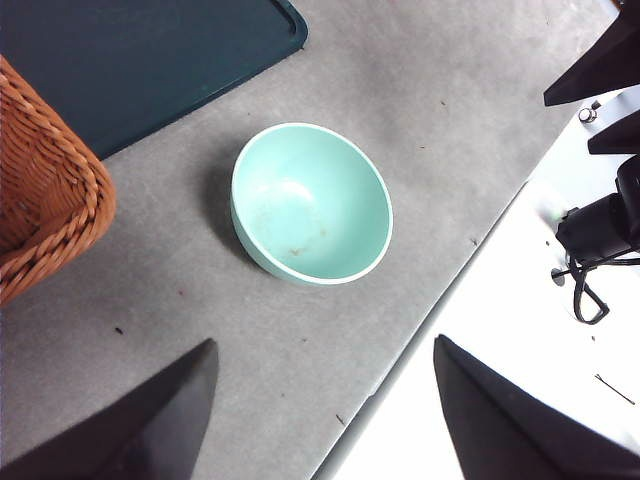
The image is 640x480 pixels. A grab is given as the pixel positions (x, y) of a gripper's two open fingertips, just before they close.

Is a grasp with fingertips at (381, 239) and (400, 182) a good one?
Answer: No

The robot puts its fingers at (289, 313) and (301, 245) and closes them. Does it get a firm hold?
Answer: Yes

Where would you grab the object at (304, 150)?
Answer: [[319, 238], [349, 300]]

